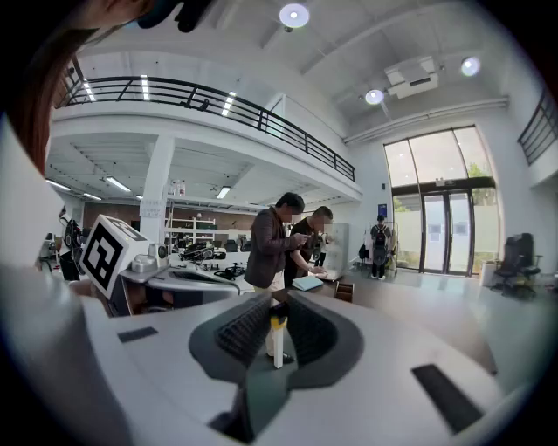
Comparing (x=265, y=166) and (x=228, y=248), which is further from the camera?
(x=228, y=248)

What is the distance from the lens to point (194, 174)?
272.6cm

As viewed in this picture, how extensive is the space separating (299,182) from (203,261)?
291.0cm

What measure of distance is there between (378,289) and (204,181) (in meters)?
3.95

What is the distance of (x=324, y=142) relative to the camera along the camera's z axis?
3338 millimetres

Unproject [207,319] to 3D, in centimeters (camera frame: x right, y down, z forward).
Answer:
(-3.9, 5.2, 5.7)

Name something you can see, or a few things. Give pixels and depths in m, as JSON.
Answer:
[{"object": "knife", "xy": [278, 336], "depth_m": 0.743}]

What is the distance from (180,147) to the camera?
4.706 feet

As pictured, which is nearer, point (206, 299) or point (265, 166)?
point (206, 299)

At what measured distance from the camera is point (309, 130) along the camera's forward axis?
3.01 metres

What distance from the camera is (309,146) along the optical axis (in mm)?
2863

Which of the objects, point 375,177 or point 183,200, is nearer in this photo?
point 183,200

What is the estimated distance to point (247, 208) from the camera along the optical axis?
206.7 cm

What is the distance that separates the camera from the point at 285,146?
206.2cm

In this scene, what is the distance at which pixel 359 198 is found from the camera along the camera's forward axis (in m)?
3.87

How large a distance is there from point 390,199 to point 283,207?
3.99 meters

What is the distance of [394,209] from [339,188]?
2.03m

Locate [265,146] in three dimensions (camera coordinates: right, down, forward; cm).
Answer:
(-21.2, -123.4, 193.7)
